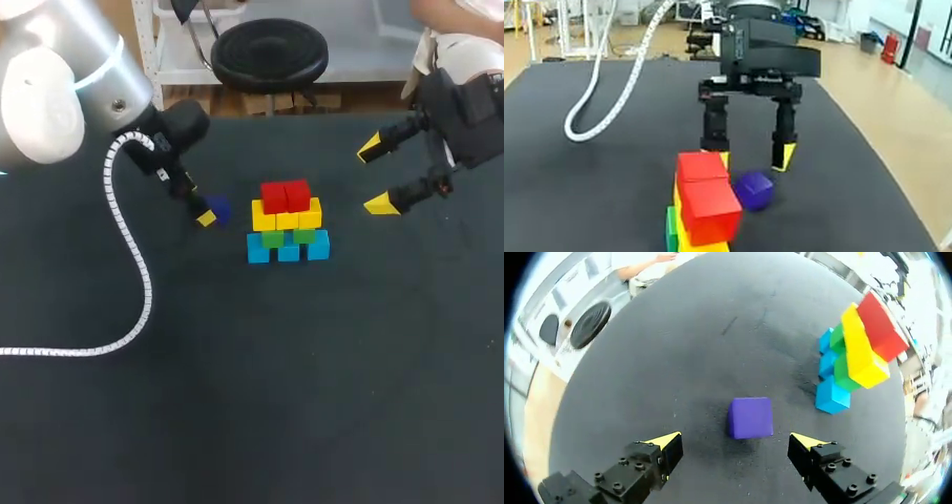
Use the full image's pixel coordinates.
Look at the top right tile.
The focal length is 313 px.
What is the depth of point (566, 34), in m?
2.63
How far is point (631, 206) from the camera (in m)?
0.34
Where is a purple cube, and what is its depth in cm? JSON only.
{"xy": [754, 187], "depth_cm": 33.5}
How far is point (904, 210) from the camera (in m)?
0.35
